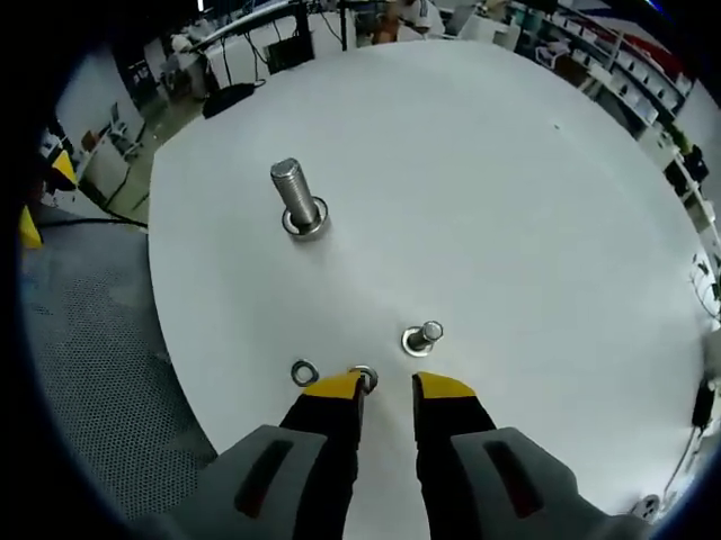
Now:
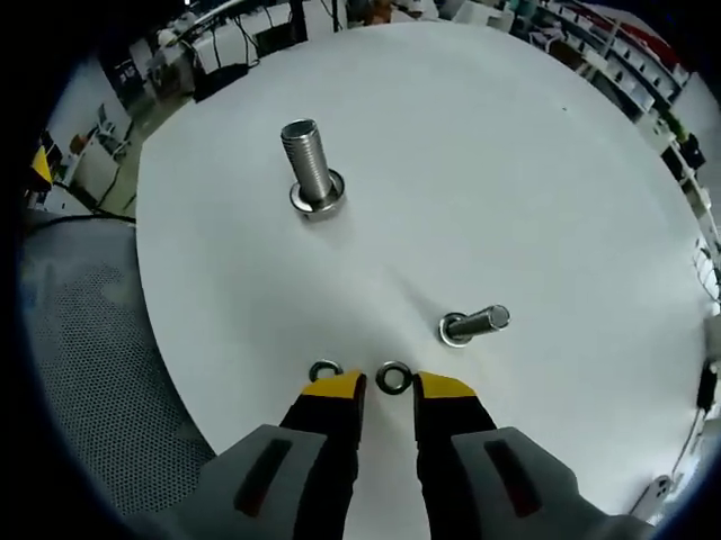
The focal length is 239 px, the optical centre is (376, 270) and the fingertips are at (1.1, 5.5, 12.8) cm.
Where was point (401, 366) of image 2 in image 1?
[370, 370]
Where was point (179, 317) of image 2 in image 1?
[186, 319]
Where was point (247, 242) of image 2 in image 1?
[245, 257]
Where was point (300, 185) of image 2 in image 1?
[289, 211]
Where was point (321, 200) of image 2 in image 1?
[309, 224]
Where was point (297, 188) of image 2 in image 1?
[288, 213]
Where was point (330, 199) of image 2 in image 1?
[316, 223]
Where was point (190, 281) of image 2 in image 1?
[196, 288]
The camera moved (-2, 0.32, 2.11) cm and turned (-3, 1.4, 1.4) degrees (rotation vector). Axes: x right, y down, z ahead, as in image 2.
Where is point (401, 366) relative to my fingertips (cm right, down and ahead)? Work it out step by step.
In image 1: (370, 370)
Lens distortion: small
Without the rotation = (370, 370) rotated by (3, -1.4, -1.4) degrees = (367, 356)
Disparity in x = 367 − 401 = -34 px
Pixels from centre = 367 − 376 = -9 px
Depth = (focal length × move right − pixels from centre × move ahead) ÷ disparity = (239 × (-2) − (-9) × 2.11) ÷ (-34) = (-478 − (-18.99)) ÷ (-34) = -459.01 ÷ (-34) = 13.5 cm
Right of the camera ≈ 1.5 cm
Down from the camera ≈ 5.8 cm
Offset = (right, down, depth) − fingertips = (1.5, 5.8, 13.5) − (1.1, 5.5, 12.8) = (0.4, 0.3, 0.7) cm
Would the fingertips close on that exact spot? maybe
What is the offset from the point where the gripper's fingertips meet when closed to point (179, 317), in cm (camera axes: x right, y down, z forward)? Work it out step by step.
In image 1: (186, 319)
Lens distortion: too large to triangulate
Estimated depth ≈ 13.4 cm
Right of the camera ≈ -15.1 cm
Down from the camera ≈ 3.6 cm
Offset = (right, down, depth) − fingertips = (-15.1, 3.6, 13.4) − (1.1, 5.5, 12.8) = (-16.2, -1.9, 0.6) cm
Would the fingertips close on that exact spot? no
